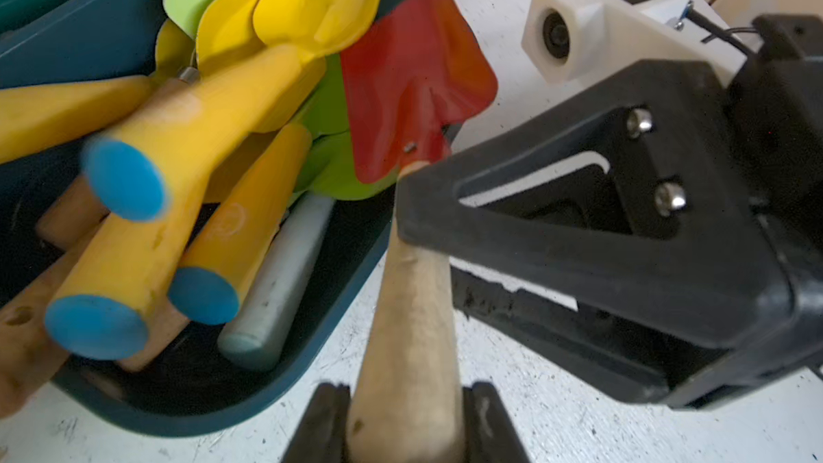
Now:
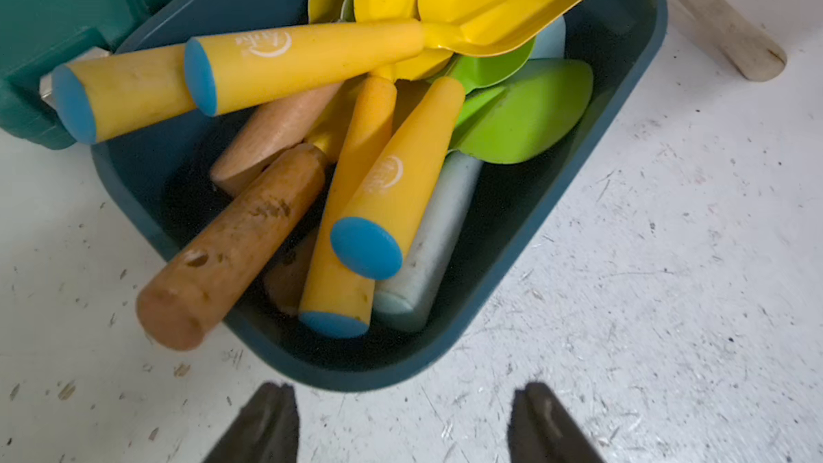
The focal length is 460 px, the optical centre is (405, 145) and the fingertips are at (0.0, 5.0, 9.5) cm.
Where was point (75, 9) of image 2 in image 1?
out of view
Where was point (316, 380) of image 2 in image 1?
[167, 430]
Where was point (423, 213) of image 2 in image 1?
[264, 258]
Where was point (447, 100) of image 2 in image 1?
[293, 146]
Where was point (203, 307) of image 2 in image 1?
[26, 367]
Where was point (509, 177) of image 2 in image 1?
[358, 213]
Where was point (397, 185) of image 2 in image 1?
[239, 233]
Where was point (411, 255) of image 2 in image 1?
[260, 297]
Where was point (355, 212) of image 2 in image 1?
[195, 262]
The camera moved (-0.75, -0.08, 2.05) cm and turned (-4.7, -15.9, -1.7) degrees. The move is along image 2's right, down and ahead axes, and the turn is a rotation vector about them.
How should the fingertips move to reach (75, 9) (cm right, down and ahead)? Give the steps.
Match in image 1: out of view, so can't triangulate
Depth by eye ≈ 19.4 cm
Right of the camera ≈ -14.0 cm
Down from the camera ≈ -5.4 cm
Offset = (right, down, depth) - fingertips = (-14.0, -5.4, 19.4) - (0.0, 5.0, 9.5) = (-14.0, -10.4, 9.9) cm
Would closing now pinch that exact spot? no
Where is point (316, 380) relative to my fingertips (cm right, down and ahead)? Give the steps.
Match in image 1: (167, 430)
Lens distortion: small, but non-square pixels can throw off triangulation
Depth by eye ≈ 14.6 cm
Right of the camera ≈ -2.8 cm
Down from the camera ≈ 7.0 cm
Offset = (right, down, depth) - fingertips = (-2.8, 7.0, 14.6) - (0.0, 5.0, 9.5) = (-2.8, 2.0, 5.1) cm
Would closing now pinch that exact spot? no
